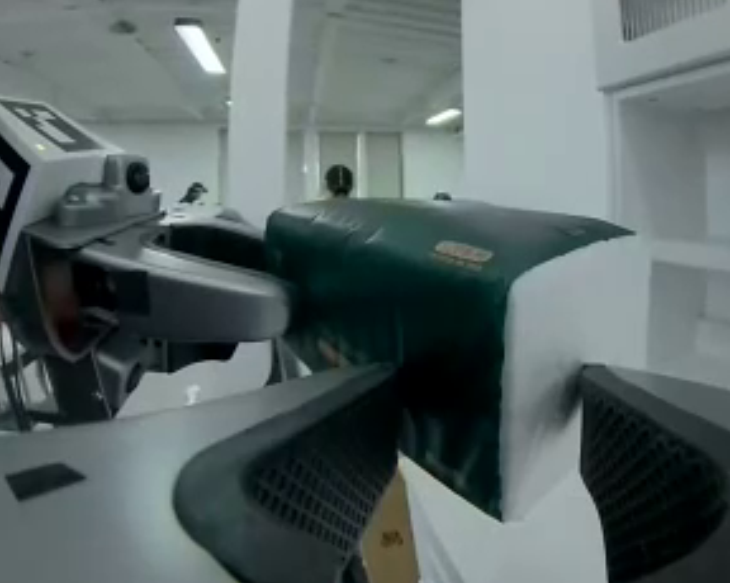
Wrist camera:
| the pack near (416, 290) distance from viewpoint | 10.7 cm. |
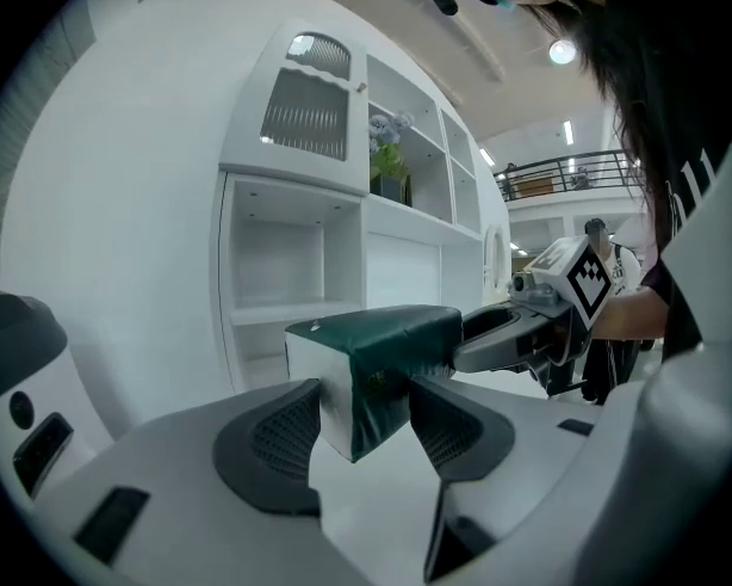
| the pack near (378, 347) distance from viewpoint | 8.4 cm. |
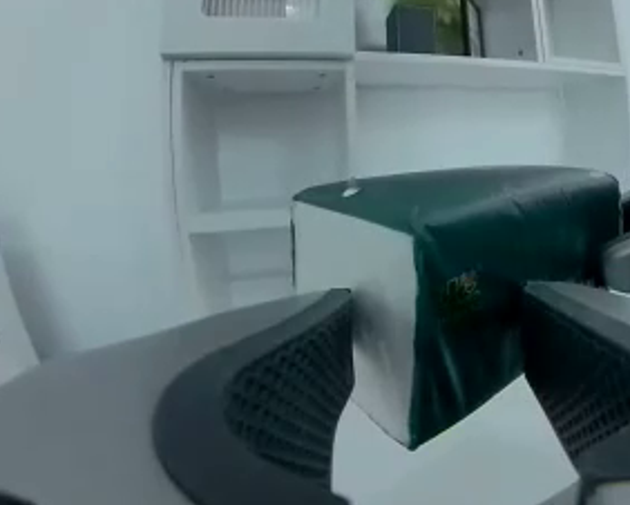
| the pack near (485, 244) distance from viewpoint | 8.6 cm. |
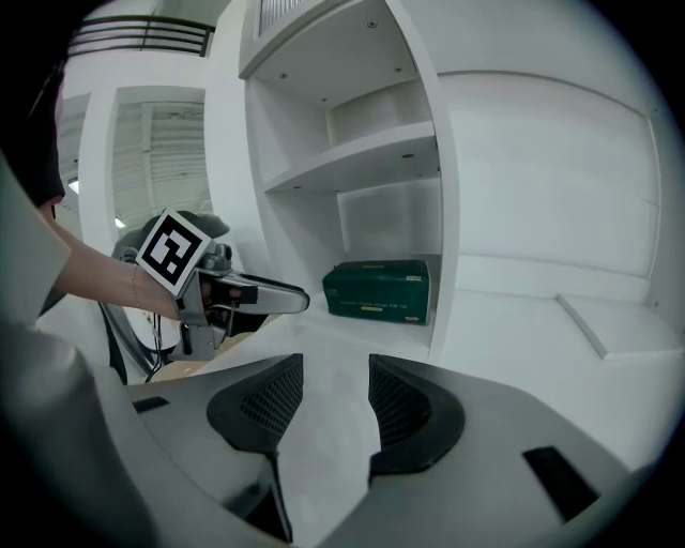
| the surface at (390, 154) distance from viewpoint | 15.3 cm. |
